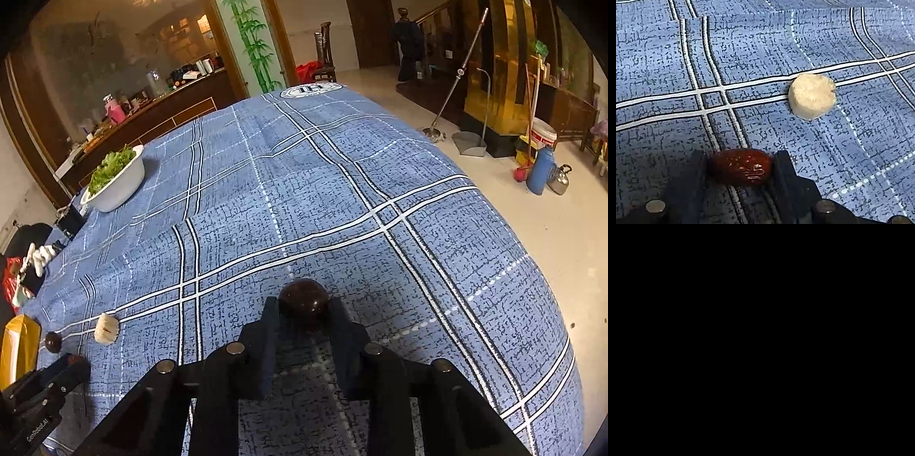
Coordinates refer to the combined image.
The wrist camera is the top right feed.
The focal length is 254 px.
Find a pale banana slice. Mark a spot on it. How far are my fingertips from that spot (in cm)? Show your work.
Where the fingertips would meet: at (740, 157), depth ~ 13.1 cm
Pale banana slice: at (811, 96), depth ~ 14.5 cm
Forward = object depth - fingertip depth = 14.5 - 13.1 = 1.4 cm
Right of the fingertips ~ 4.2 cm
Down from the fingertips ~ -3.2 cm
Distance = sqrt(forward**2 + right**2 + down**2) = sqrt(1.4**2 + 4.2**2 + (-3.2)**2) = 5.5 cm
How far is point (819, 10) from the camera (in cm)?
20.5
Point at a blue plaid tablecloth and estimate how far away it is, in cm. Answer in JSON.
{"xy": [783, 0], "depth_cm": 23.3}
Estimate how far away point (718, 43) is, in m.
0.18
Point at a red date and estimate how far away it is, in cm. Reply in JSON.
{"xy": [741, 167], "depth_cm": 11.2}
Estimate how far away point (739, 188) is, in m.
0.12
